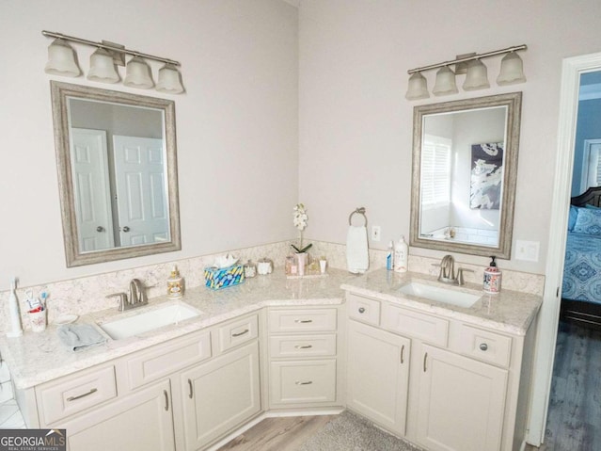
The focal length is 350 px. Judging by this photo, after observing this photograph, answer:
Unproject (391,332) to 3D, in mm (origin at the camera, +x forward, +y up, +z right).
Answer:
(2040, -618, 526)

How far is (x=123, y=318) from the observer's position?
1922 millimetres

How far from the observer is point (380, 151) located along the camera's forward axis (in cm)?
255

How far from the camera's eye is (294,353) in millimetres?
2262

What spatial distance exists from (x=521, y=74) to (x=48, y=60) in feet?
7.80

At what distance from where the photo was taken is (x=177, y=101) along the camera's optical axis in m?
2.21

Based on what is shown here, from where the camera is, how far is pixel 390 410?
2.11m

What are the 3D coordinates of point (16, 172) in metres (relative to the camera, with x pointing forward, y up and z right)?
(1.67, 0.25, -1.34)

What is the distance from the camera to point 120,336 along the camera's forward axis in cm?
190

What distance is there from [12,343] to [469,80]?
8.73ft

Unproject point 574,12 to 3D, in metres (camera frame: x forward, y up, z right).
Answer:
(1.77, 1.06, 1.37)

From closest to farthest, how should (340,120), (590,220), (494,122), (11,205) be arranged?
(11,205) < (494,122) < (340,120) < (590,220)

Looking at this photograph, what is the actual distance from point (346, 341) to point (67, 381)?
150 centimetres

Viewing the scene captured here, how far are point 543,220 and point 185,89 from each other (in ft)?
7.36

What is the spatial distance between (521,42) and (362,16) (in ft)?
3.62

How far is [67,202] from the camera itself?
1813 mm

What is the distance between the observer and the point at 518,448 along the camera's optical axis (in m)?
1.96

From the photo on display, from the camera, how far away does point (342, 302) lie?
2.24m

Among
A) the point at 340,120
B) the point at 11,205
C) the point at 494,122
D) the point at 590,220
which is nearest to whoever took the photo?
the point at 11,205

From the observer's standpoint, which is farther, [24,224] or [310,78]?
[310,78]

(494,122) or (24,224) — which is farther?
(494,122)

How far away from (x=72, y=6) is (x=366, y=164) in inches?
76.9

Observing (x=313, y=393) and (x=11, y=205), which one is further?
(x=313, y=393)
